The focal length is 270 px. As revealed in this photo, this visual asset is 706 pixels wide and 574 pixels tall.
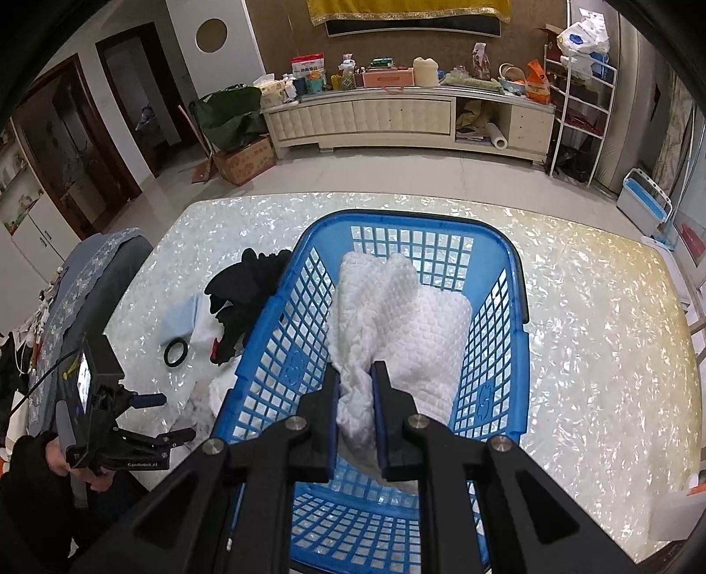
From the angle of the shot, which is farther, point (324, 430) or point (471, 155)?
point (471, 155)

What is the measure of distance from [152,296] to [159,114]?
376.7 centimetres

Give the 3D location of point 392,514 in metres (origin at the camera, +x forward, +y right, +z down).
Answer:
(0.189, 0.034, 0.196)

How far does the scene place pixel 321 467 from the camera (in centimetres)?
6.3

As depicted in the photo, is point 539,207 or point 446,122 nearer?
point 539,207

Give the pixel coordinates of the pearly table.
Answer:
(595,331)

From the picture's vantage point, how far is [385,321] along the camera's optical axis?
13.3 centimetres

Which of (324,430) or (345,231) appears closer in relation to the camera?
(324,430)

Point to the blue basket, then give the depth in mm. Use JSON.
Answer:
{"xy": [282, 309], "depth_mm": 196}

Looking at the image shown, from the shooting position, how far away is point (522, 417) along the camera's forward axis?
0.116m

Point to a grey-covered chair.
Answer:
(88, 283)

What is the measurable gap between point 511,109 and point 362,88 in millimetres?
806

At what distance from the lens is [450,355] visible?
0.447 ft

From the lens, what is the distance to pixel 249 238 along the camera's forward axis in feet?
1.480

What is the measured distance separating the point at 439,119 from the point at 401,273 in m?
1.471

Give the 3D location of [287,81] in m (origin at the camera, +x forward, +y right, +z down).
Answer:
(1.136, -0.382, -1.248)

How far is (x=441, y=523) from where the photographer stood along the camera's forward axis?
0.040m

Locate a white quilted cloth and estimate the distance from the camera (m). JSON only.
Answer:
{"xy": [397, 318], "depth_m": 0.137}

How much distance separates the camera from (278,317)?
0.193 meters

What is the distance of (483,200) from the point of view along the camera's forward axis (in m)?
1.071

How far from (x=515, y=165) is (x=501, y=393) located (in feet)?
5.212
